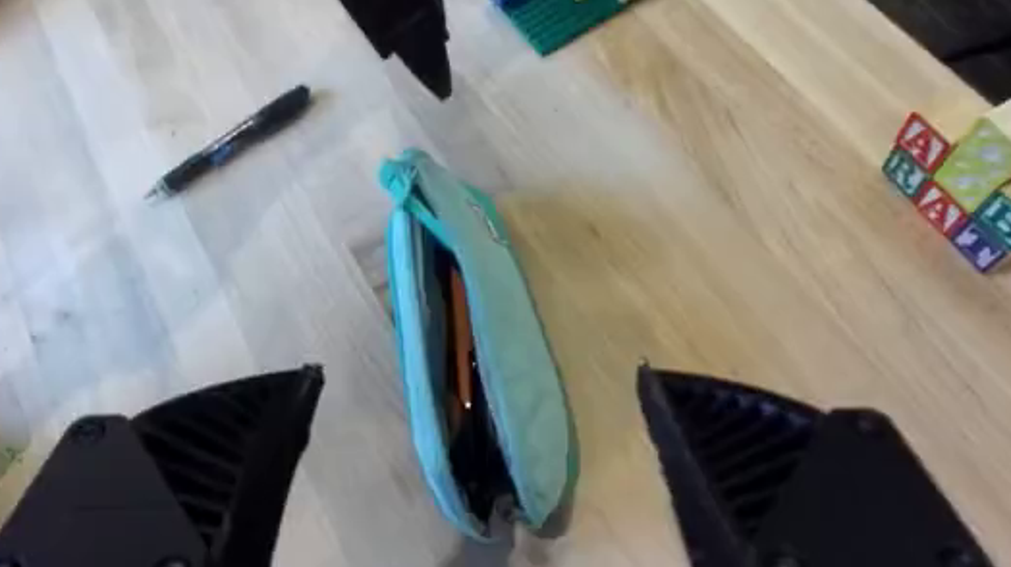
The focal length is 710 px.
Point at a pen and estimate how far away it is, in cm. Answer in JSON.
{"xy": [278, 114], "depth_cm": 53.7}
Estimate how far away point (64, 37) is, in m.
0.62
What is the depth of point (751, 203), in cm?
45.6
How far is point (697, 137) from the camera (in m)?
0.48
